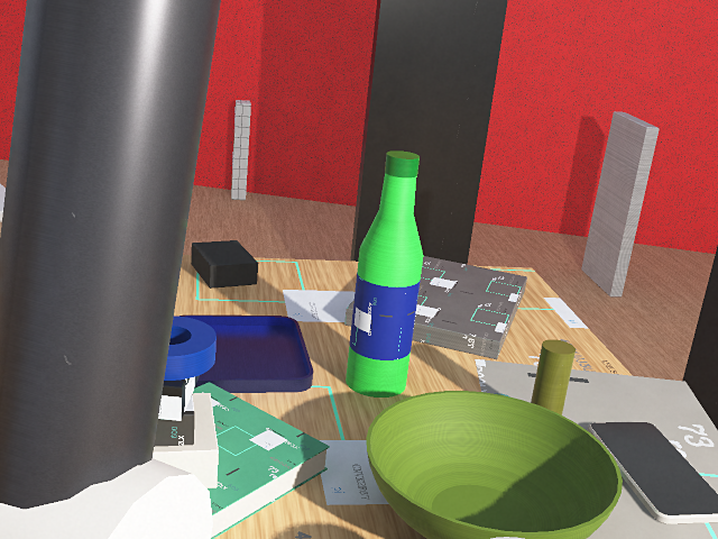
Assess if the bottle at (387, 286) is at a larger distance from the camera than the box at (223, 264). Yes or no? no
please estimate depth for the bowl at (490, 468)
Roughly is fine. 0.73 meters
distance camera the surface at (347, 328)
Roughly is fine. 0.98 meters
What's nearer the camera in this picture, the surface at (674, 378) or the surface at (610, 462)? the surface at (610, 462)
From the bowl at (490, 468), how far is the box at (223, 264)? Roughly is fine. 0.45 meters
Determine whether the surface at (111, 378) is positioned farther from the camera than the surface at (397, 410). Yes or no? no
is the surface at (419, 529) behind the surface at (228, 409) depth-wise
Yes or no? no
